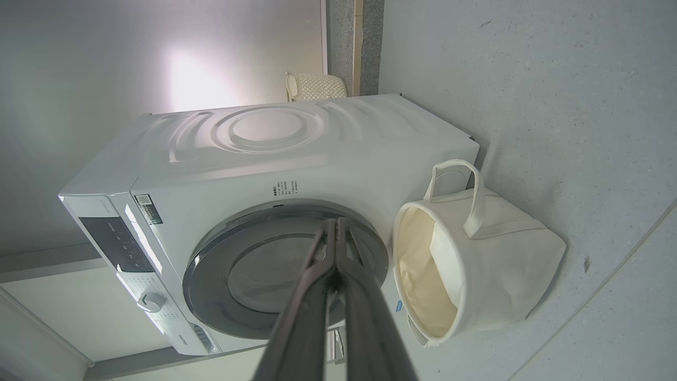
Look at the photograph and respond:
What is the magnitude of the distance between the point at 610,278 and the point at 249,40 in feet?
4.700

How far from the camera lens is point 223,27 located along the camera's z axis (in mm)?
1140

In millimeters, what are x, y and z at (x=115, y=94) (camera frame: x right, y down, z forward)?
(-979, -423, 1123)

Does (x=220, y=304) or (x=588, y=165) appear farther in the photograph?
(x=220, y=304)

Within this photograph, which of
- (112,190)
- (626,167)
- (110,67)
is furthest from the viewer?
(110,67)

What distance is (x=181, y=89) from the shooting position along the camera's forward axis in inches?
47.72

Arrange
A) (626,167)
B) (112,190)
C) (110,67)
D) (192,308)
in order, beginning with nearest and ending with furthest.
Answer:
1. (626,167)
2. (112,190)
3. (192,308)
4. (110,67)

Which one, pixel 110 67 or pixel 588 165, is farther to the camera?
pixel 110 67

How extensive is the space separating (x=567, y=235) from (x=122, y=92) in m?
1.598

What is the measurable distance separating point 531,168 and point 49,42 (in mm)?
1638

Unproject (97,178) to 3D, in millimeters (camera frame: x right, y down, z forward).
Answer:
(-432, -22, 460)

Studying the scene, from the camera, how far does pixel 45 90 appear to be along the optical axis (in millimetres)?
1017

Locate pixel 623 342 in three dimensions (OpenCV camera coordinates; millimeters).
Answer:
(448, 237, 376)

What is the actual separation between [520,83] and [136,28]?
54.19 inches

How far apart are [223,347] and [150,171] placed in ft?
1.893

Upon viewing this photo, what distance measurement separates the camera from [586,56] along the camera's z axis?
35.7cm

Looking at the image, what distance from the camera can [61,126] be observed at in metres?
1.089

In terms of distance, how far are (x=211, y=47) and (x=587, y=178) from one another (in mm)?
1380

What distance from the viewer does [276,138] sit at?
61.5 centimetres

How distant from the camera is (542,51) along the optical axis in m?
0.419

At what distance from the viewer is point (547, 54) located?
41.2 centimetres

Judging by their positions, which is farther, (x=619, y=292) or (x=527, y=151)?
(x=527, y=151)

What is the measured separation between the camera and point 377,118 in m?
0.684
